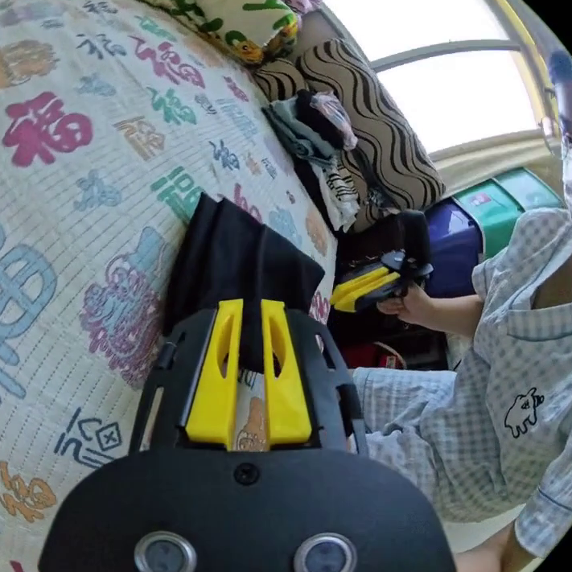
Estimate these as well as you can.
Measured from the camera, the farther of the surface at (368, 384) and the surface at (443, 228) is the surface at (443, 228).
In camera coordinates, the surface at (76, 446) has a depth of 0.089 m.
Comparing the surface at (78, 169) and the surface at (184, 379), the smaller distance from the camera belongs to the surface at (184, 379).
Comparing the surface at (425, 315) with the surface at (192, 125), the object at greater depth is the surface at (425, 315).
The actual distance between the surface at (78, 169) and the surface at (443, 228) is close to 1.090 m.
